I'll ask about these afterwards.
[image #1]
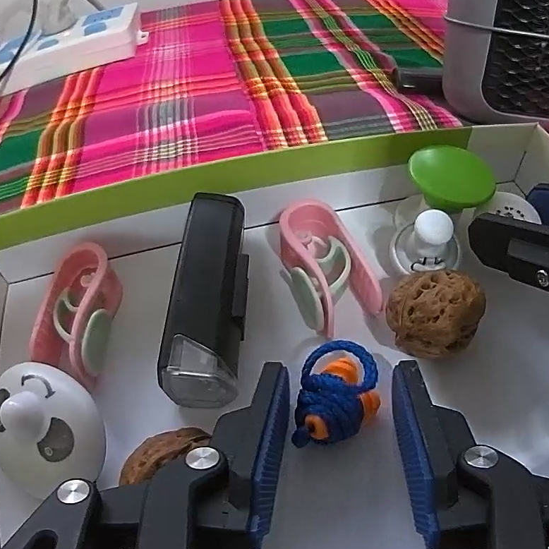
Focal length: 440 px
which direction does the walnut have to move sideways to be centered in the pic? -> left
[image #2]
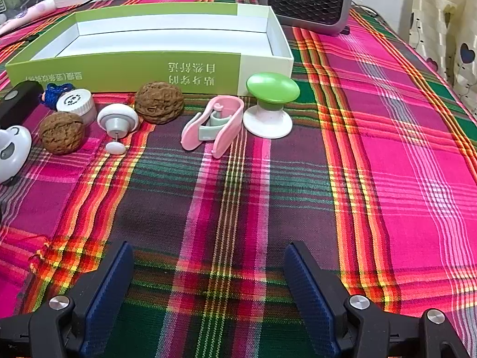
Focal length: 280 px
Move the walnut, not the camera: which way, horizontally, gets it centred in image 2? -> right
